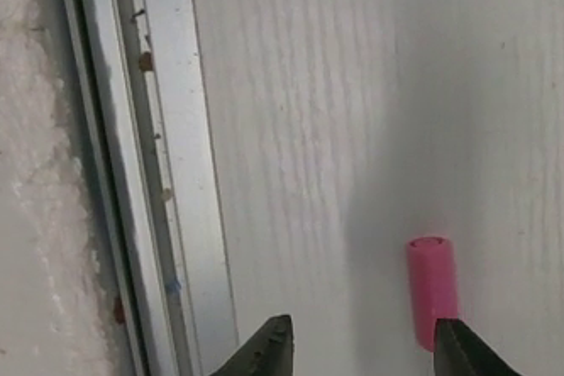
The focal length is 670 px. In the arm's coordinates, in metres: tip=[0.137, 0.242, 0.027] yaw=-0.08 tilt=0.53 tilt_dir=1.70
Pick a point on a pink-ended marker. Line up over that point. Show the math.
Pink-ended marker: pixel (432, 266)
Where the gripper would land: (381, 262)
Offset right in the picture ≈ 0.015 m
Offset up in the picture ≈ 0.002 m
Picture right, in the arm's axes = (cos(yaw), sin(yaw)) = (cos(-0.08), sin(-0.08)) = (0.997, -0.080)
Picture up, in the arm's axes = (-sin(yaw), cos(yaw)) = (0.080, 0.997)
Move = offset right × picture right + offset up × picture up = 0.015 × (0.997, -0.080) + 0.002 × (0.080, 0.997) = (0.015, 0.001) m
New position = tip + move = (0.137, 0.242) + (0.015, 0.001) = (0.152, 0.243) m
Length of the move = √(0.015² + 0.001²) = 0.015 m
Lined up before moving (within 0.02 m)? 0.015 < 0.02, so yes
